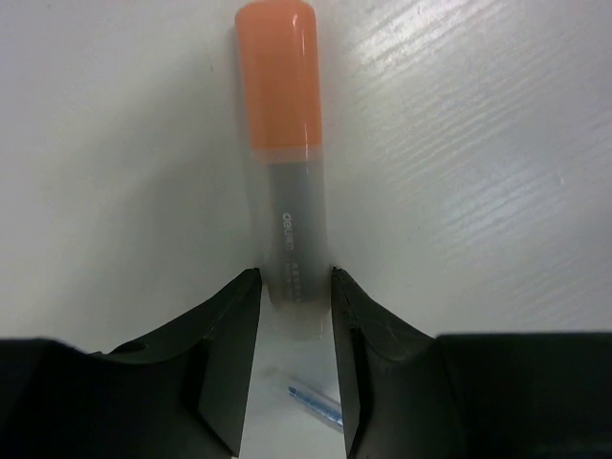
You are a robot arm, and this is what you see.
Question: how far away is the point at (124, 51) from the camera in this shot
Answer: 12.1 cm

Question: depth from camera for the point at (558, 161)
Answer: 13.2 cm

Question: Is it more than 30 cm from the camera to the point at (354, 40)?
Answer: no

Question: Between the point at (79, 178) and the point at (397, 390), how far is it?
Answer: 13.5 cm

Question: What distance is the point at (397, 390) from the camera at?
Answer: 5.1 cm

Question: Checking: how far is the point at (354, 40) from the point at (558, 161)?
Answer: 8.3 cm

